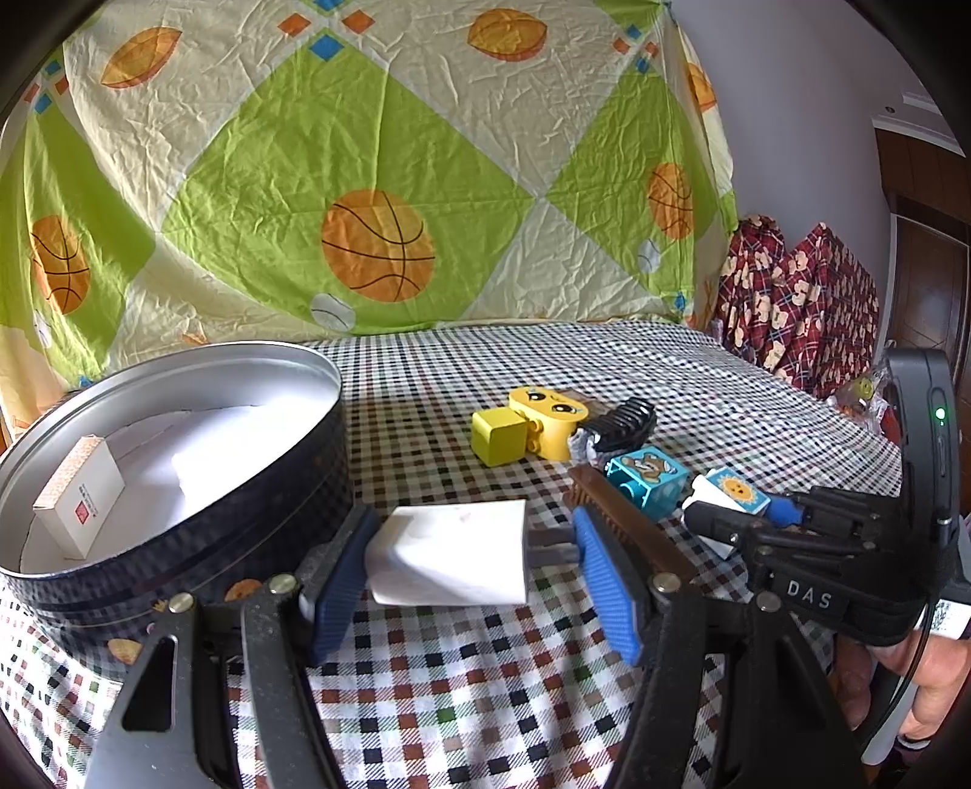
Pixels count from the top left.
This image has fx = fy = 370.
<question>Is the yellow block at x=497, y=428 too wide to fit between gripper fingers that open to 0.09 meters?
[1] Yes
[2] No</question>
<answer>[2]</answer>
<question>Seen from the camera, does the yellow block at x=497, y=428 have to move closer or farther to get over to the white block at x=440, y=555?
[1] closer
[2] farther</question>
<answer>[1]</answer>
<question>Which side of the image would the small box at x=649, y=477 move toward on its way to the white block at x=440, y=555, the left or the right?
[1] left
[2] right</question>
<answer>[1]</answer>
<question>relative to the camera, is the white block at x=440, y=555 farther or closer than the small box at x=649, y=477?
[1] closer
[2] farther</question>
<answer>[1]</answer>
<question>Horizontally, relative to the yellow block at x=497, y=428, is the small box at x=649, y=477 left or right in the picture?
[1] left
[2] right</question>
<answer>[2]</answer>
<question>Please state whether the yellow block at x=497, y=428 is down or up from the white block at x=440, y=555 in the image frame.
[1] up
[2] down</question>
<answer>[1]</answer>
